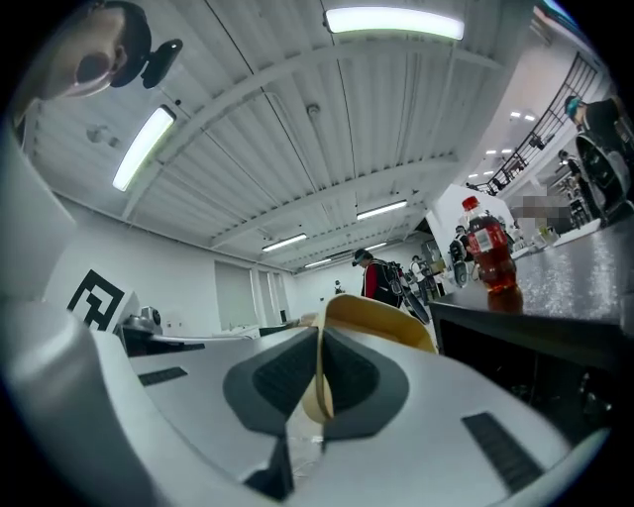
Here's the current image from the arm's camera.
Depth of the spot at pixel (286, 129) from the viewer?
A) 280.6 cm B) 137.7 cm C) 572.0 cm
B
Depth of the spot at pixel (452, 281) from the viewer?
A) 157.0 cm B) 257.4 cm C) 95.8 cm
B
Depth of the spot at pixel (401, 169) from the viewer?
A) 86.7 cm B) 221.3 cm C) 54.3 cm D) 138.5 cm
B
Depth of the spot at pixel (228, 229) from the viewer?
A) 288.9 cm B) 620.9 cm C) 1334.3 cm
A
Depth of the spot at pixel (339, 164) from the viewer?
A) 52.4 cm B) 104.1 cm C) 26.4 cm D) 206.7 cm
D
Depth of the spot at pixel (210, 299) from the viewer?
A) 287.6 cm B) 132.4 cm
A
